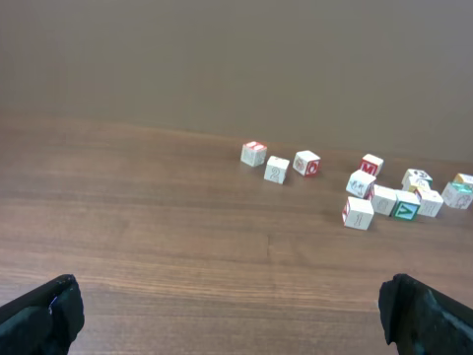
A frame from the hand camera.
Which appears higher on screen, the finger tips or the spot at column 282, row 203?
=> In the photo, the spot at column 282, row 203 appears higher than the finger tips.
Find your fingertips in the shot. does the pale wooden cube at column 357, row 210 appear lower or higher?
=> The pale wooden cube at column 357, row 210 is higher in the shot.
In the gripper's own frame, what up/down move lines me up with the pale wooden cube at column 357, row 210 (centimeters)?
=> You'd move 14.5 cm down.
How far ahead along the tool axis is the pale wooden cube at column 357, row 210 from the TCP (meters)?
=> About 0.278 m, forward only.
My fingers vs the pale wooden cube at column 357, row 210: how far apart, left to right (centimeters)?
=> 15.5 cm right or so.
